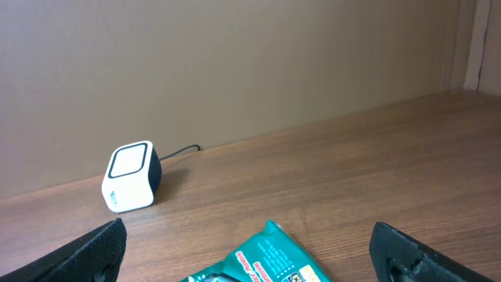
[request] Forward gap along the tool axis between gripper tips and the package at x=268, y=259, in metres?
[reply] Around 0.120 metres
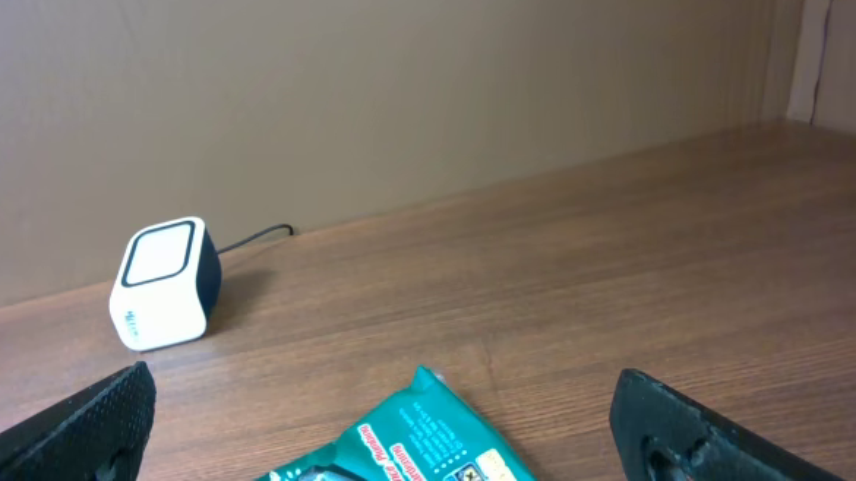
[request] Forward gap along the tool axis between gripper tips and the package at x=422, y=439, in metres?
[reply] Around 0.120 metres
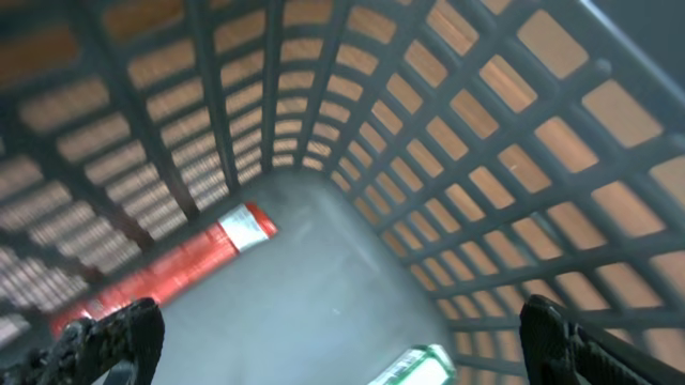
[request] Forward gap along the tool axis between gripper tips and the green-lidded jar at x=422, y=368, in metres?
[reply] Around 0.095 metres
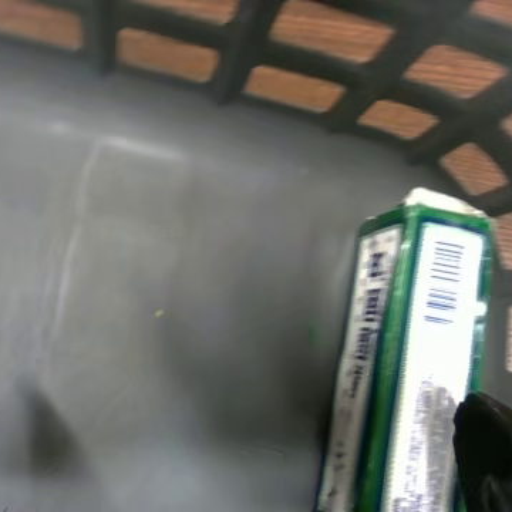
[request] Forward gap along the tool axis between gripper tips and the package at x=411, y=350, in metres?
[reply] Around 0.023 metres
